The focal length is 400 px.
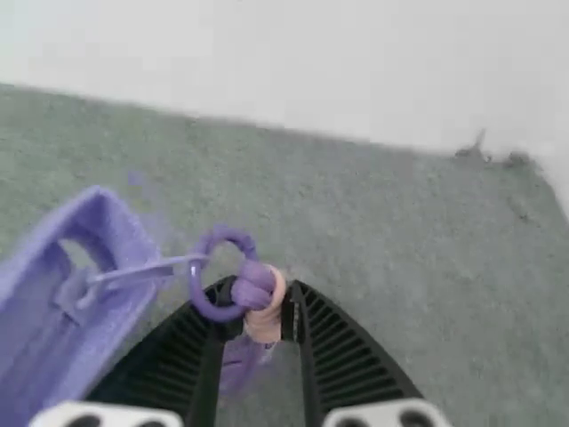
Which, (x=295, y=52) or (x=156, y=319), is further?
(x=295, y=52)

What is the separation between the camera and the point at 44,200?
306 millimetres

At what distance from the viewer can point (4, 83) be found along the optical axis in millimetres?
368

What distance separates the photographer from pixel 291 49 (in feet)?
1.248

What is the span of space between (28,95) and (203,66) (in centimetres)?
16.0

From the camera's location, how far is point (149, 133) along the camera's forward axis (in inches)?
14.96

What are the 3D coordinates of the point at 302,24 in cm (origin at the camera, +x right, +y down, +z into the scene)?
(0.9, -17.2, 36.4)

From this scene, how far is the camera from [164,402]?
0.076 metres

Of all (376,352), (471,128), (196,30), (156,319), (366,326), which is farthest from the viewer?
(471,128)

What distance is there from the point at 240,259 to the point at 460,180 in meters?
0.296

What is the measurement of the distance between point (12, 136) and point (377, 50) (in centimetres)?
33.4

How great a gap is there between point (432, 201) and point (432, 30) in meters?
0.170

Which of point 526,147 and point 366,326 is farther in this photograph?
point 526,147

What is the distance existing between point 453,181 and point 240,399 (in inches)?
13.62

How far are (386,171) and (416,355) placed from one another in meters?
0.207

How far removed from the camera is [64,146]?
0.343 meters

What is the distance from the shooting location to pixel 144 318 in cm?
27.2

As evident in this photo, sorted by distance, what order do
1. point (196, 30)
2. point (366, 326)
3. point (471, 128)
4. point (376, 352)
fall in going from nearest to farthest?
point (376, 352), point (366, 326), point (196, 30), point (471, 128)

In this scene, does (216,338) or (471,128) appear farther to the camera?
(471,128)

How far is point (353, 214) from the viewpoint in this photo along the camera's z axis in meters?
0.390

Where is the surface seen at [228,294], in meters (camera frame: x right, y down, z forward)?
(-0.018, 0.023, 0.113)

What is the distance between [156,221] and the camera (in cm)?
32.2

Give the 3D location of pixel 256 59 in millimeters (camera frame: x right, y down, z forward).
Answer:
(-35, -148, 383)
